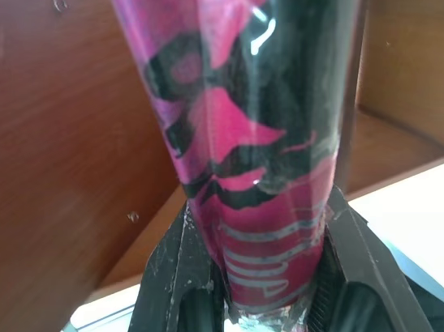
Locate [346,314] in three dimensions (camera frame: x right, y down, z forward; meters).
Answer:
(0.024, 0.029, 0.060)

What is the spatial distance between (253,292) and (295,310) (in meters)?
0.01

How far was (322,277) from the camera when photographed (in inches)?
2.53

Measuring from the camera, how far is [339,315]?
0.200 ft

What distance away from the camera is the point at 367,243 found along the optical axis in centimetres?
6.4

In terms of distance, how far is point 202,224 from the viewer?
6.2 cm

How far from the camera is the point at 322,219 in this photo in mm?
60

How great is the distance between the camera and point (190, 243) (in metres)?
0.07

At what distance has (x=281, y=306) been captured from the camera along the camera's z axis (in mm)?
65

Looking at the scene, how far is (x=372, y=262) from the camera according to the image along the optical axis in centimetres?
6.0

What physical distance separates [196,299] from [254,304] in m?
0.01

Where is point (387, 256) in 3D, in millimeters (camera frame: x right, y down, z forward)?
(32, 18, 62)

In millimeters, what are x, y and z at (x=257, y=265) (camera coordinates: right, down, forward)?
(7, 19, 59)

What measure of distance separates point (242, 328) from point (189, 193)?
0.04 metres

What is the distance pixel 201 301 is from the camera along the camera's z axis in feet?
0.20

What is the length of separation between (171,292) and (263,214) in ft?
0.08

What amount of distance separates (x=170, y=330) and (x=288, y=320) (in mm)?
27
